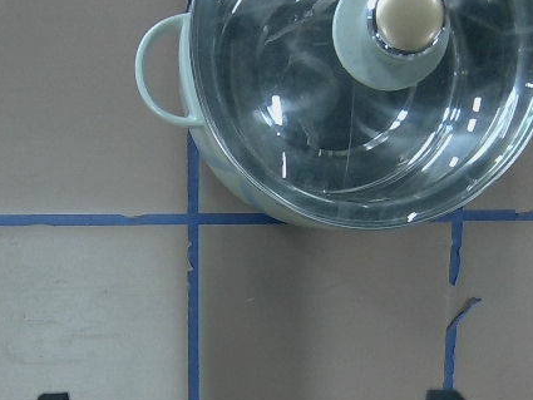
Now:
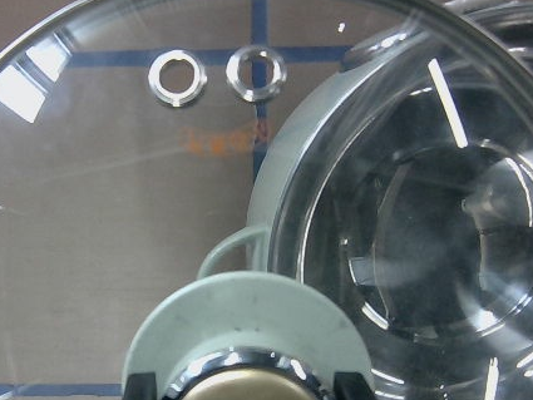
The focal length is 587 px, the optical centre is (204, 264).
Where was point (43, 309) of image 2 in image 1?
[7, 145]
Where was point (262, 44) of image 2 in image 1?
out of view
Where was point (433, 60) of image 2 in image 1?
out of view
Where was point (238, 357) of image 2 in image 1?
out of view
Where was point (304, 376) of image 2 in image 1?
out of view
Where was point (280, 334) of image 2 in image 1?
out of view
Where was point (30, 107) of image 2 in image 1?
out of view
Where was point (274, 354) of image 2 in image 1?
out of view
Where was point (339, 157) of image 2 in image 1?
out of view
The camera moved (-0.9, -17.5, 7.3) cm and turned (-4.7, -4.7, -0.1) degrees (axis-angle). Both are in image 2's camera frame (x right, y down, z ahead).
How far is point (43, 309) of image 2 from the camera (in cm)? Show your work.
In image 1: (7, 145)
Lens distortion: small
With the camera's turn undone = (7, 145) rotated by (4.7, 4.7, 0.1) degrees = (56, 97)
Disparity in y = 97 - 309 = -212 px
Pixels from centre = 97 - 264 = -167 px
Depth = (focal length × move down - pixels from centre × move ahead) / disparity = (587 × (-17.5) - (-167) × 7.3) / (-212) = (-10272.5 - (-1219.1)) / (-212) = -9053.4 / (-212) = 42.7 cm
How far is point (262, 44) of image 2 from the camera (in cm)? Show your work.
In image 1: out of view, so can't triangulate
Depth ≈ 38.8 cm
